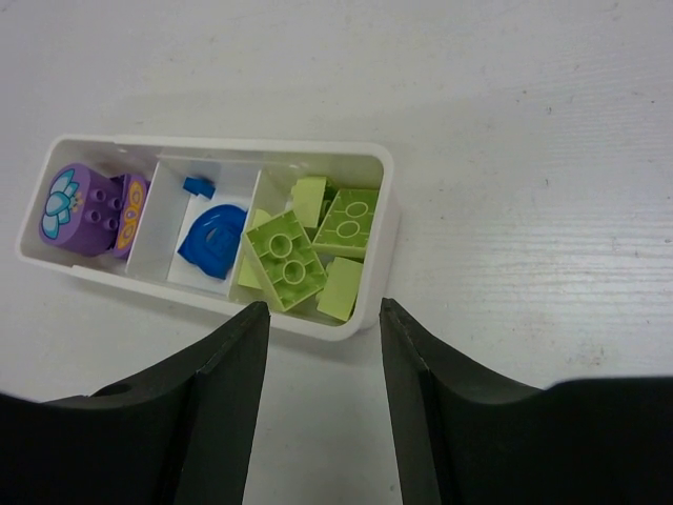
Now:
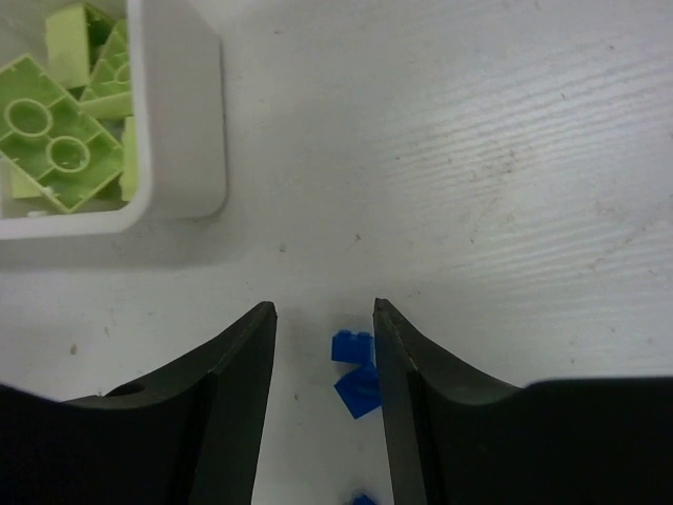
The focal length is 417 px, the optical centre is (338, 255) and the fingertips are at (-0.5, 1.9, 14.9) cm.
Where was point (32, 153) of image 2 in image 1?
[274, 266]
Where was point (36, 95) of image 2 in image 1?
[288, 232]
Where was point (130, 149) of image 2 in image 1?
[333, 279]
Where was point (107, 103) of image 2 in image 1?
[330, 248]
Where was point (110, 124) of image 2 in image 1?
[325, 258]
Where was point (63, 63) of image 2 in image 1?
[302, 210]
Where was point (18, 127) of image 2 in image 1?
[272, 250]
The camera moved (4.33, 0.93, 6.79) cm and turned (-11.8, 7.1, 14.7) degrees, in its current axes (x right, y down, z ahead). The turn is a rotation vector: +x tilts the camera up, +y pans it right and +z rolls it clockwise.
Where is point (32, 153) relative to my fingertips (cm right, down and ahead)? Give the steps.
In image 1: (274, 266)
Lens distortion: small
Without the rotation = (274, 266) rotated by (11.8, -7.1, -14.7) degrees = (213, 203)
Parallax in x = 213 - 32 = 181 px
Pixels from centre = 213 - 338 = -125 px
Depth = (focal length * move right - pixels from centre * move ahead) / parallax = (417 * 4.33 - (-125) * 6.79) / 181 = (1805.61 - (-848.75)) / 181 = 2654.36 / 181 = 14.7 cm
Right of the camera ~ -11.0 cm
Down from the camera ~ -3.7 cm
From the fingertips = (right, down, depth) - fingertips = (-11.0, -3.7, 14.7) - (-0.5, 1.9, 14.9) = (-10.5, -5.6, -0.2) cm
Would closing now pinch that exact spot? no
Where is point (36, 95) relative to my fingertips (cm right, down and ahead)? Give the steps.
In image 1: (288, 232)
Lens distortion: small
Without the rotation = (288, 232) rotated by (11.8, -7.1, -14.7) degrees = (217, 164)
Parallax in x = 217 - 36 = 181 px
Pixels from centre = 217 - 338 = -121 px
Depth = (focal length * move right - pixels from centre * move ahead) / parallax = (417 * 4.33 - (-121) * 6.79) / 181 = (1805.61 - (-821.59)) / 181 = 2627.2 / 181 = 14.5 cm
Right of the camera ~ -10.7 cm
Down from the camera ~ -5.7 cm
From the fingertips = (right, down, depth) - fingertips = (-10.7, -5.7, 14.5) - (-0.5, 1.9, 14.9) = (-10.2, -7.6, -0.4) cm
Would closing now pinch that exact spot? no
